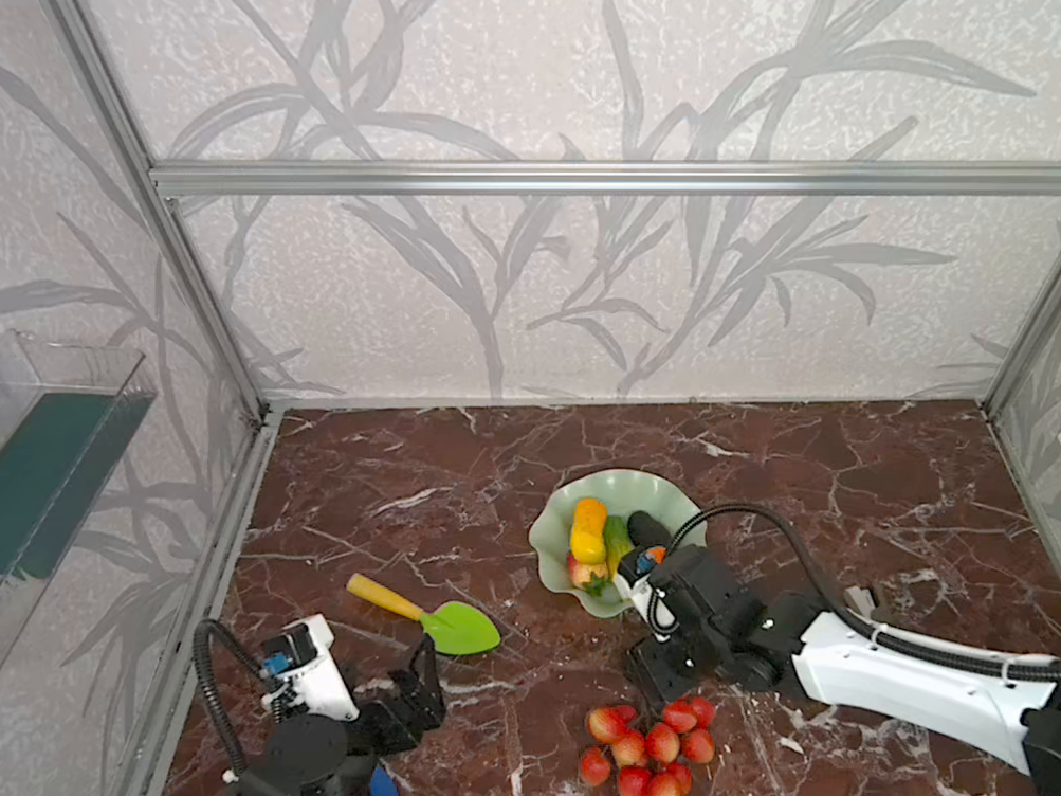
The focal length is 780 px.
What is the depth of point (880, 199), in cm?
101.7
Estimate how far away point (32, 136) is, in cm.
79.2
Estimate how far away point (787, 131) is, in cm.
94.7
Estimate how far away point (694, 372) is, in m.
1.241
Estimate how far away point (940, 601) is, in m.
1.019
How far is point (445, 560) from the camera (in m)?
1.055
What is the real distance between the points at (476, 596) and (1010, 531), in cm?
74.6
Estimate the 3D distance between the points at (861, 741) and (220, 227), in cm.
103.0
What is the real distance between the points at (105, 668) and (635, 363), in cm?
81.4
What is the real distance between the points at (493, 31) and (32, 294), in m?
0.559
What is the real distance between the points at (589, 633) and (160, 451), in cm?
61.6
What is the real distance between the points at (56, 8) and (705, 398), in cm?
94.0
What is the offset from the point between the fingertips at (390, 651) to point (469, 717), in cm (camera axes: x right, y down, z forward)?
5.0, 11.4, 16.1
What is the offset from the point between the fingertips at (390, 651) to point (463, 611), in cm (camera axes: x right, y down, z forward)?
3.0, 0.5, 24.5
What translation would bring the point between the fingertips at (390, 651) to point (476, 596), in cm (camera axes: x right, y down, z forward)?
4.4, -1.1, 26.5
